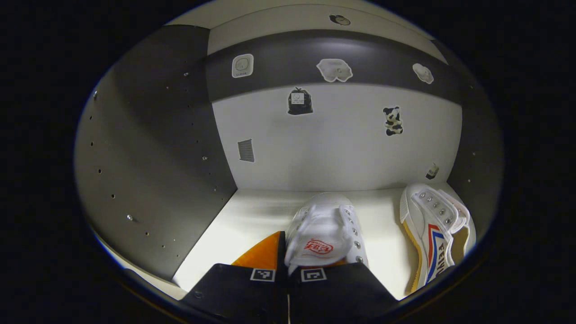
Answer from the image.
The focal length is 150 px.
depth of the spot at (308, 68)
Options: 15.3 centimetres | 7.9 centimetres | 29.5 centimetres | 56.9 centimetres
15.3 centimetres
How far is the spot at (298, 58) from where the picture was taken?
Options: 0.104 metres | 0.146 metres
0.146 metres
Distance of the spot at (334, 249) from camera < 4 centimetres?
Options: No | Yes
No
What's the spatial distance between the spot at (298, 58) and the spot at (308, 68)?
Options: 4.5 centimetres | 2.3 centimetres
2.3 centimetres
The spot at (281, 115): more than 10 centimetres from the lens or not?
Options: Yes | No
Yes
